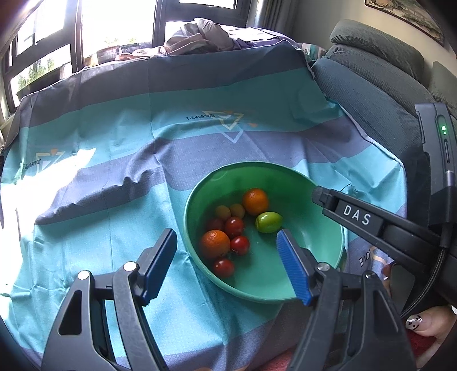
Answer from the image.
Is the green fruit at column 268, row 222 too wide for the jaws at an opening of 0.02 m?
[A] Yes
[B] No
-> A
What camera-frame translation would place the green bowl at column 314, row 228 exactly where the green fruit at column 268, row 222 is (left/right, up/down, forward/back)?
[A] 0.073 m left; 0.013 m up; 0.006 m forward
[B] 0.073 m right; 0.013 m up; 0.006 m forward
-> A
